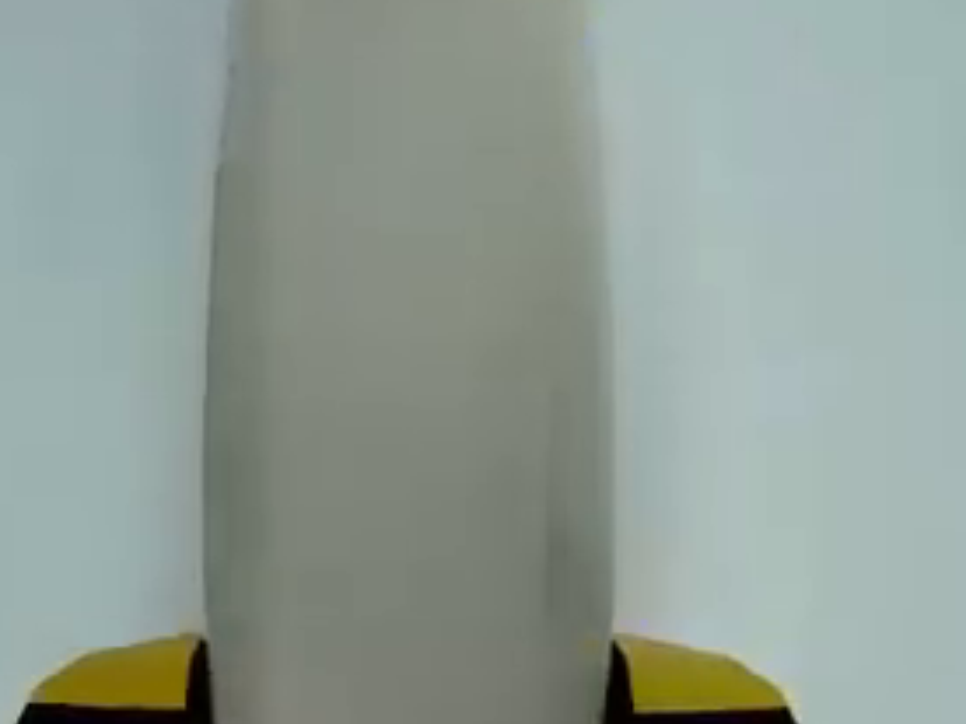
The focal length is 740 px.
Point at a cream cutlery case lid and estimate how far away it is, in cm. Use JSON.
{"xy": [400, 515], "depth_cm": 9.9}
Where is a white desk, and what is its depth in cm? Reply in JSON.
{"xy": [5, 201], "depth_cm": 16.6}
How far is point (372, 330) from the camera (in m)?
0.104
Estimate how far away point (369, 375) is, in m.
0.103
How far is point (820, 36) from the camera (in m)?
0.159
